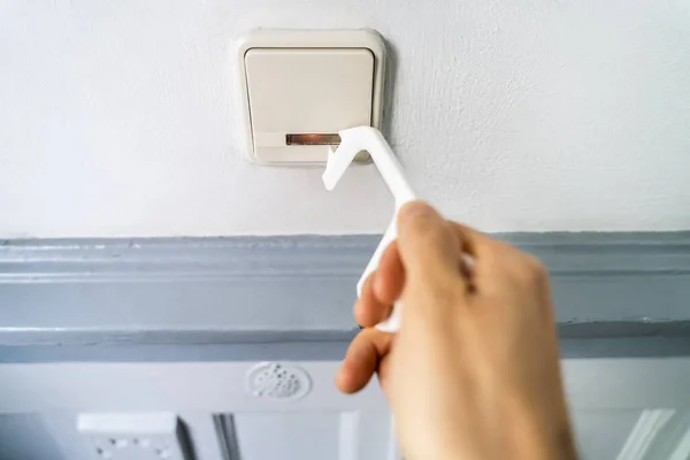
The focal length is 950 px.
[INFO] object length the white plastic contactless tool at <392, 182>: 11 cm.
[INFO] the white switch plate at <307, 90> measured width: 8 cm.
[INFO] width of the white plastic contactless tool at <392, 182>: 4 cm.
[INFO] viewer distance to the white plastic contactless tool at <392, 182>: 51 cm.
